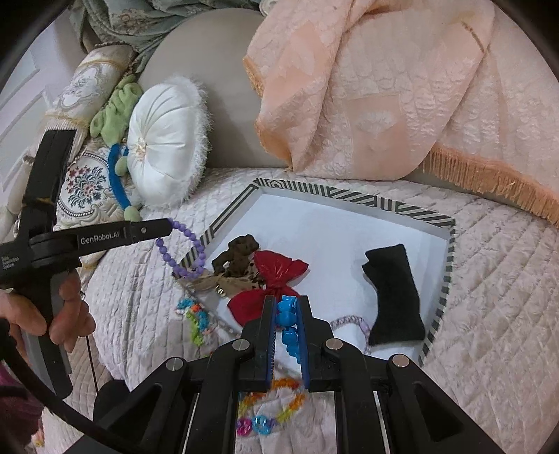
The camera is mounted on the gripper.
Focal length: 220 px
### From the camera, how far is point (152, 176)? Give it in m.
0.46 m.

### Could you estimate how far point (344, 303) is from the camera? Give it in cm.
About 22 cm from the camera.

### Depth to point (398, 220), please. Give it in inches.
I'd say 10 in.

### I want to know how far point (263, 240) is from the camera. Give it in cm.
About 32 cm.

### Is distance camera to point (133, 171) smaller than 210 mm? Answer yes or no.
no

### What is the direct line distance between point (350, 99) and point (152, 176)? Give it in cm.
Roughly 48 cm in a straight line.

